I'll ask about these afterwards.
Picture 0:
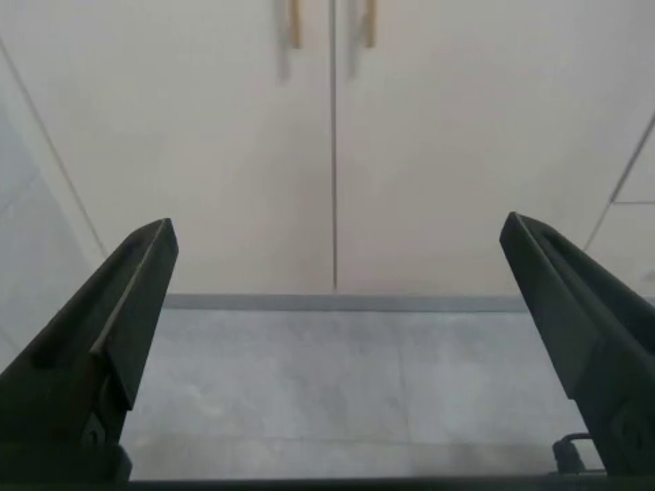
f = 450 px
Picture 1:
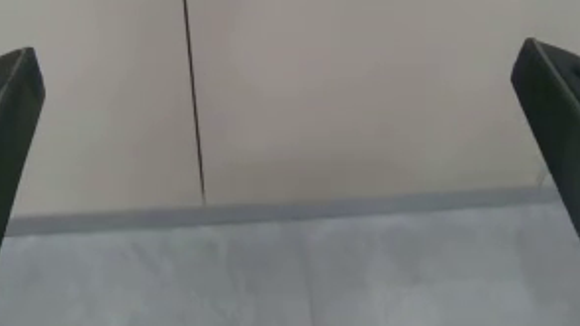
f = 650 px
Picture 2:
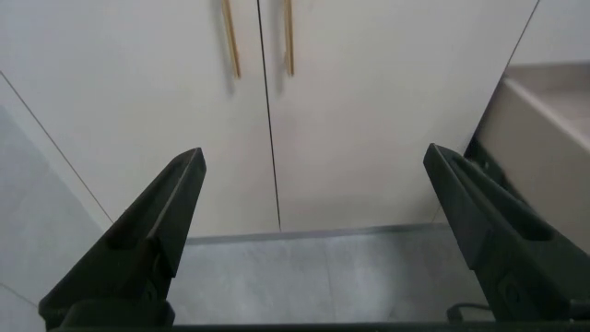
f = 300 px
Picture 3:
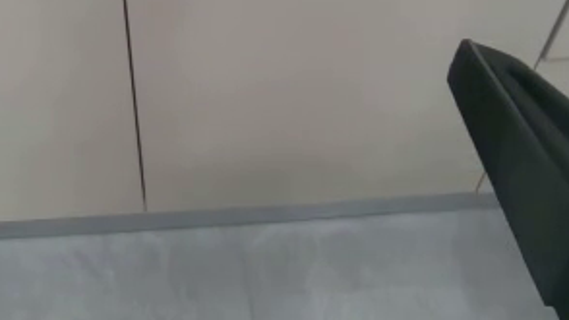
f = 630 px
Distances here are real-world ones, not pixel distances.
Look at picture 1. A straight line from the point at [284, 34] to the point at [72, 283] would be 17.0 inches long.
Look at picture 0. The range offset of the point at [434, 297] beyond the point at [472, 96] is 12.4 inches.
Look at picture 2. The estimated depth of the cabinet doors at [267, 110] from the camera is 20.2 inches.
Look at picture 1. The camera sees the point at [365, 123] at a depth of 26.7 inches.
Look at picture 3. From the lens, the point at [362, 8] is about 22.1 inches away.
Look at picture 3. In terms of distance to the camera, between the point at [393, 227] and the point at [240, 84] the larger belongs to the point at [393, 227].
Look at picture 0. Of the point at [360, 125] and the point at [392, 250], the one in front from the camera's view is the point at [360, 125].
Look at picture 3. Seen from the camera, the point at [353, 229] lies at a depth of 34.5 inches.
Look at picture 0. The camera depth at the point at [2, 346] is 21.9 inches.
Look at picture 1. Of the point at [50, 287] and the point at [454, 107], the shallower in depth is the point at [454, 107].
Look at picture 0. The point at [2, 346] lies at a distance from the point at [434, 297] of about 27.8 inches.
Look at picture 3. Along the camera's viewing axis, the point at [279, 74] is 23.7 inches out.
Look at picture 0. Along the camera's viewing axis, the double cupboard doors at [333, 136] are 23.1 inches out.
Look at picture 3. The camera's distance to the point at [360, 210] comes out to 34.7 inches.
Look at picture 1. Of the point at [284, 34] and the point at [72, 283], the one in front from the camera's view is the point at [284, 34].
